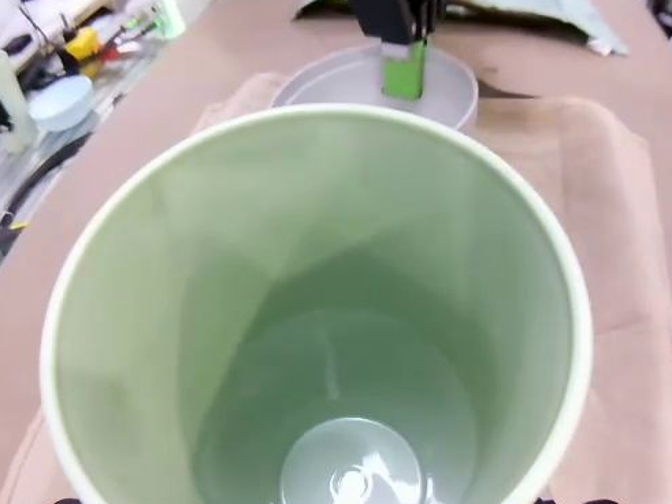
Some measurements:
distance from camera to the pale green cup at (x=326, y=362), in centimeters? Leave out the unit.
16.2

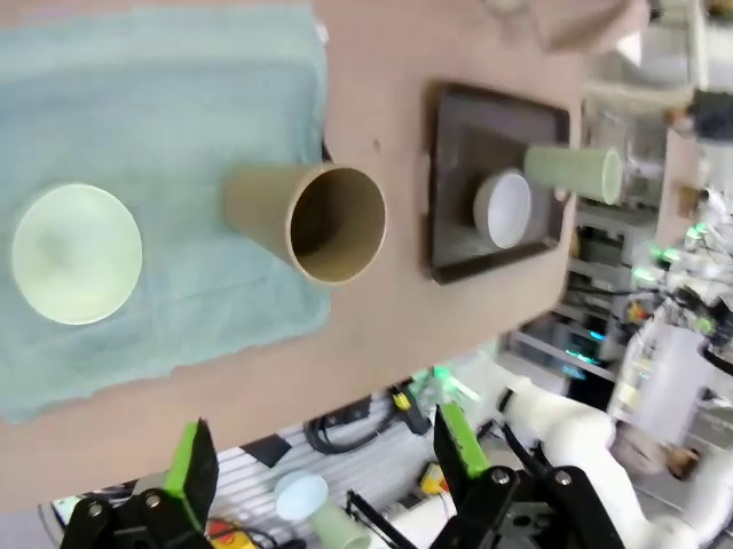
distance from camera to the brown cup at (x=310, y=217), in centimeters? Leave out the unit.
38.2

